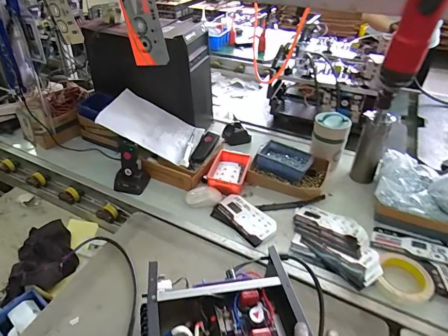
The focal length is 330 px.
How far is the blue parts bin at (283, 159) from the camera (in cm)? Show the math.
Edges: (257, 153), (307, 172)
Real size: about 16.0 cm
Size in pixels = sqrt((307 - 257)^2 + (172 - 153)^2) = 53 px
Distance = focal length * real size / size in pixels = 330 * 16.0 / 53 = 99.6 cm
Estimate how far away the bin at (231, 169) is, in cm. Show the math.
Edges: (235, 151), (221, 193)
Real size: about 13.0 cm
Size in pixels = sqrt((235 - 221)^2 + (193 - 151)^2) = 44 px
Distance = focal length * real size / size in pixels = 330 * 13.0 / 44 = 97.5 cm
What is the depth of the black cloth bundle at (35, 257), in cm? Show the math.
Edges: (5, 286), (79, 262)
Real size: about 19.6 cm
Size in pixels = sqrt((79 - 5)^2 + (286 - 262)^2) = 78 px
Distance = focal length * real size / size in pixels = 330 * 19.6 / 78 = 82.9 cm
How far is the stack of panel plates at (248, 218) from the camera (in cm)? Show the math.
Edges: (220, 201), (271, 238)
Real size: about 16.0 cm
Size in pixels = sqrt((271 - 220)^2 + (238 - 201)^2) = 63 px
Distance = focal length * real size / size in pixels = 330 * 16.0 / 63 = 83.8 cm
